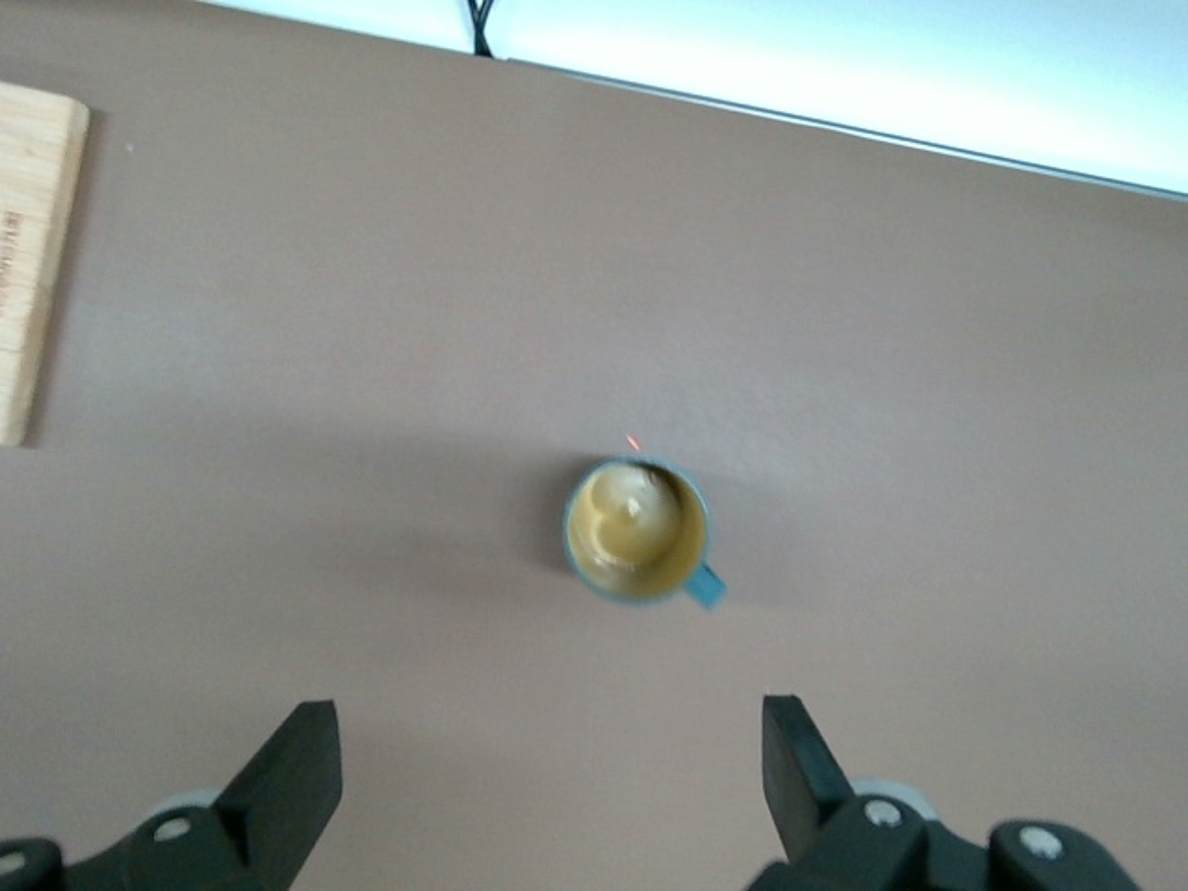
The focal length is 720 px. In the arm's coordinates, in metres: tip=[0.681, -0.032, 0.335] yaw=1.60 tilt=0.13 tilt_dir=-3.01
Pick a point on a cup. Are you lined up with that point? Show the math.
Cup: at (637, 515)
Where the gripper would land: (585, 544)
Gap right in the picture ≈ 0.036 m
Gap up in the picture ≈ 0.019 m
Picture right, in the arm's axes = (cos(yaw), sin(yaw)) = (cos(1.60), sin(1.60)) = (-0.029, 1.000)
Picture up, in the arm's axes = (-sin(yaw), cos(yaw)) = (-1.000, -0.029)
Move = gap right × picture right + gap up × picture up = 0.036 × (-0.029, 1.000) + 0.019 × (-1.000, -0.029) = (-0.020, 0.035) m
Goal = tip + move = (0.681, -0.032) + (-0.020, 0.035) = (0.661, 0.003) m
Distance to move = √((-0.020)² + 0.035²) = 0.040 m
Lined up (within 0.02 m)? 0.040 ≥ 0.02, so no
